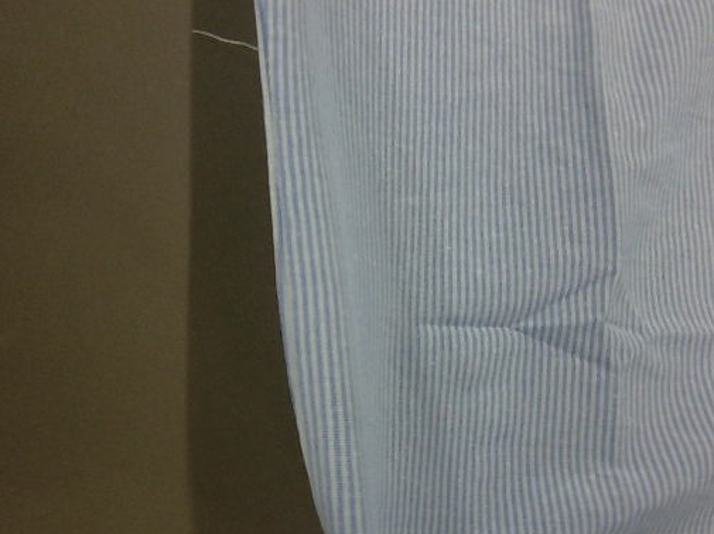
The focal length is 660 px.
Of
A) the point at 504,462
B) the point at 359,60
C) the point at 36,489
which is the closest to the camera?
the point at 36,489

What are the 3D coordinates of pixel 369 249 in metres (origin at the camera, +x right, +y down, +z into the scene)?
(0.004, -0.006, 0.210)

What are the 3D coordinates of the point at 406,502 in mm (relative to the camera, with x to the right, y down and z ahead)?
(15, 72, 201)

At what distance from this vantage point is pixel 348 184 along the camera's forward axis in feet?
0.66

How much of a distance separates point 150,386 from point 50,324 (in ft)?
0.12

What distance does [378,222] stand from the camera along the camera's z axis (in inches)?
8.57

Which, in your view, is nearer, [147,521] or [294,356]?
[294,356]

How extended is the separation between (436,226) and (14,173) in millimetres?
135

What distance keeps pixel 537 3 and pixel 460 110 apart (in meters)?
0.05

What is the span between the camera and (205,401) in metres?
0.20

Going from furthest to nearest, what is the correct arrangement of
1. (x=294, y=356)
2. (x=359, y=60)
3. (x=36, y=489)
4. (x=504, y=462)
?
(x=359, y=60)
(x=504, y=462)
(x=36, y=489)
(x=294, y=356)

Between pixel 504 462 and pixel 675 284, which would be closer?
pixel 504 462

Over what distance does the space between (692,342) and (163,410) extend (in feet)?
0.58

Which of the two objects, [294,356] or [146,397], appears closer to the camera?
[294,356]

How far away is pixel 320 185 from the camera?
0.17 metres

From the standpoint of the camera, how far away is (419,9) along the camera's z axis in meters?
0.24

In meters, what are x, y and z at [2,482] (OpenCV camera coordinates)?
(-0.101, 0.062, 0.181)

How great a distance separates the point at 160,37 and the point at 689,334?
0.668 feet

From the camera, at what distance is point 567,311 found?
0.725ft

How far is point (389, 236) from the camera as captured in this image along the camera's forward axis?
0.22 metres

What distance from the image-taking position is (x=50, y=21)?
0.687 feet

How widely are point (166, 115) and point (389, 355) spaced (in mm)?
106

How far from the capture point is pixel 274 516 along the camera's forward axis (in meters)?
0.20
